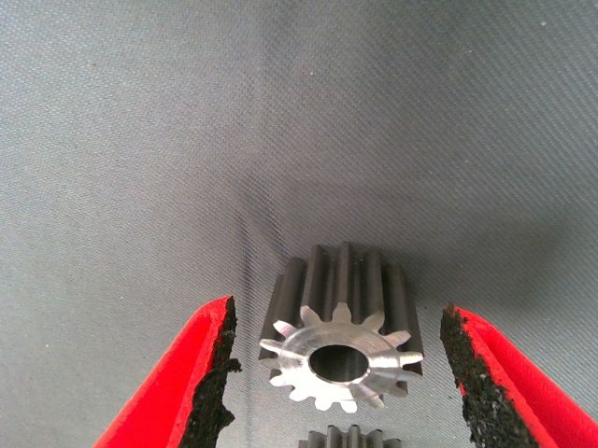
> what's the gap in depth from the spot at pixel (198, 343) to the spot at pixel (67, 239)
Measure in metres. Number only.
0.040
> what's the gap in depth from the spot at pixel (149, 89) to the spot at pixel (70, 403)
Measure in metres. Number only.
0.082
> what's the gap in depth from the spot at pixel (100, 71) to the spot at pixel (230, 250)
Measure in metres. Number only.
0.024
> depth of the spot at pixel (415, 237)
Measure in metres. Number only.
0.101
